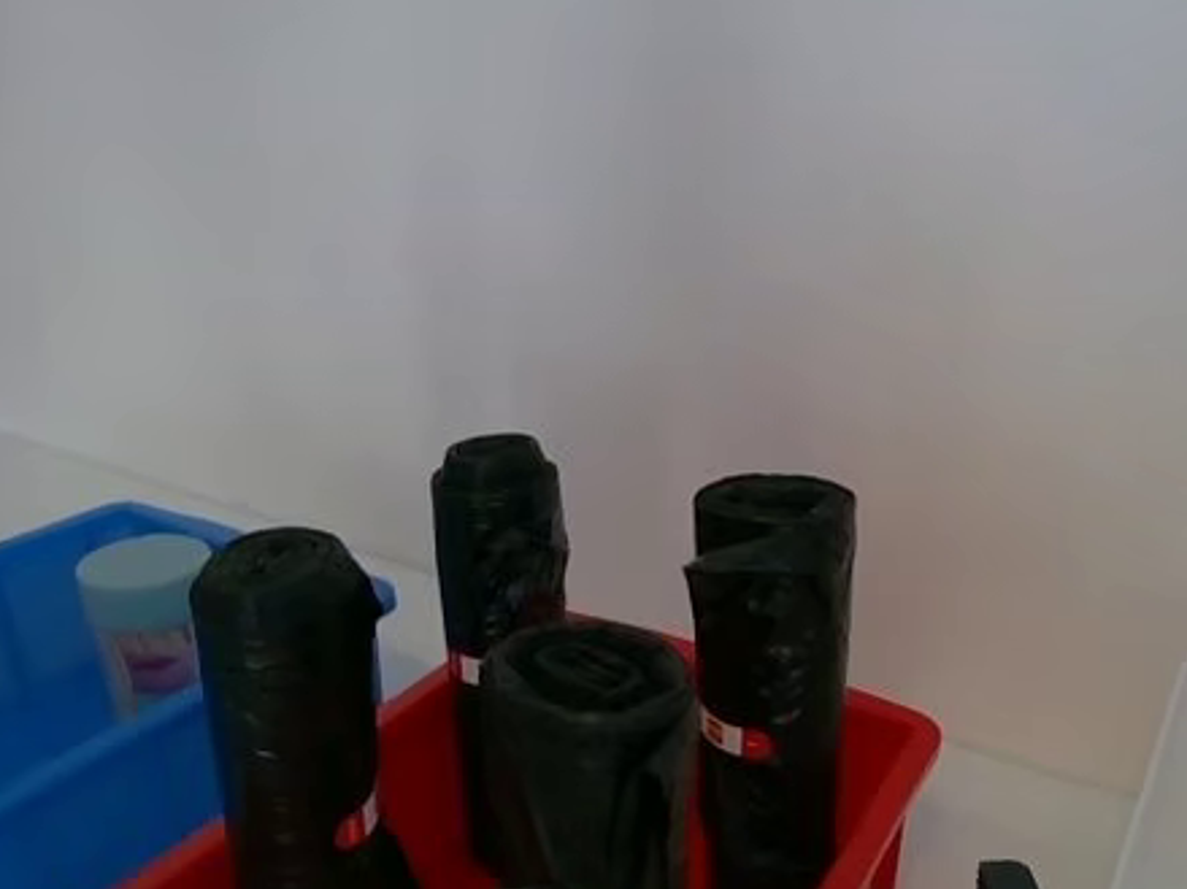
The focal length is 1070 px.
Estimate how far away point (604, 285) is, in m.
0.479
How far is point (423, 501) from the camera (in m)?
0.587
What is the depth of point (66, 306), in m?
0.666
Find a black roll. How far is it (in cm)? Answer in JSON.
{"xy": [285, 603], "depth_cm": 24.4}
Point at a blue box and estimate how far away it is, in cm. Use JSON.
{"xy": [20, 798], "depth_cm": 31.7}
